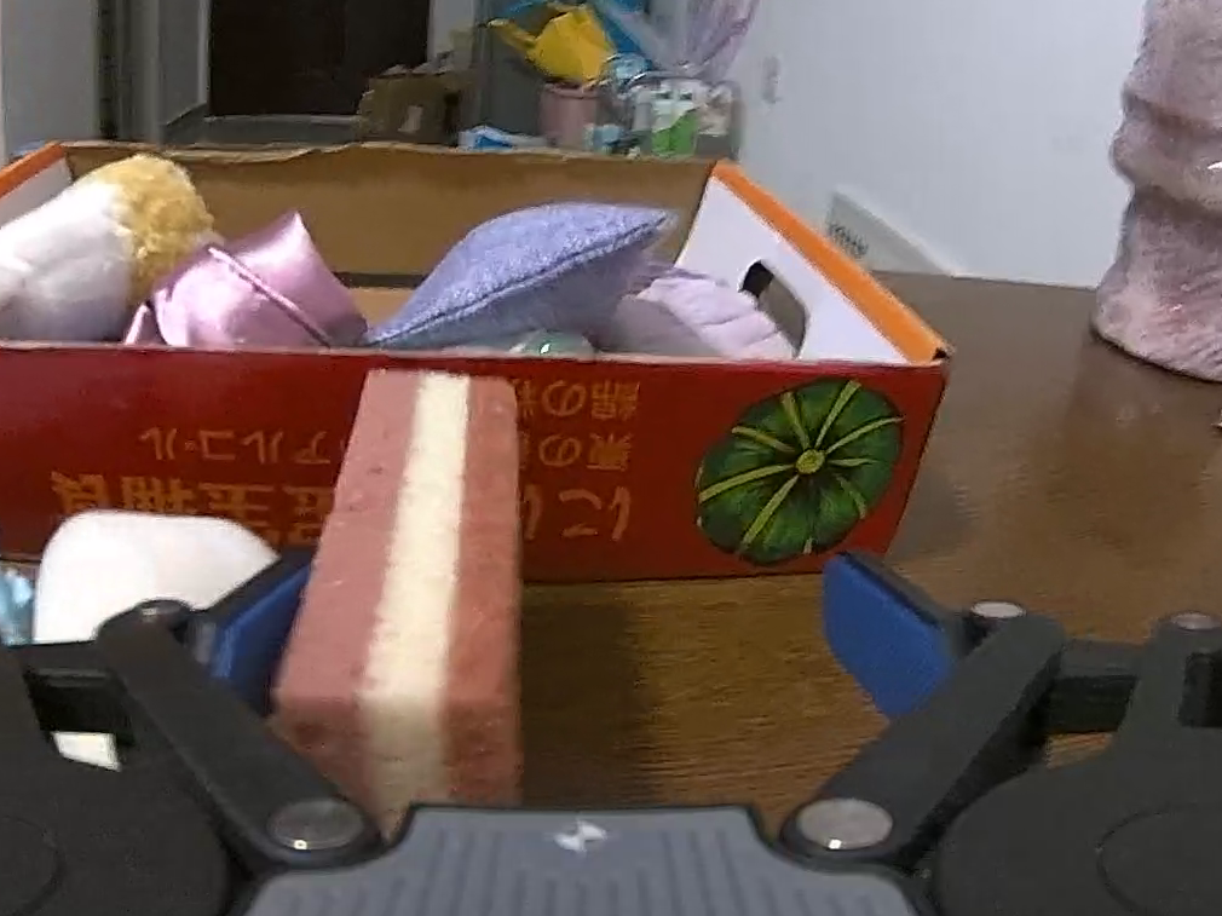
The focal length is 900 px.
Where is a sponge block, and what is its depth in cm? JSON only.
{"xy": [397, 690], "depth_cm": 9.7}
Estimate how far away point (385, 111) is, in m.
3.924
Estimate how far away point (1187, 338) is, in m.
0.418
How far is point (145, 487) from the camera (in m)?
0.205
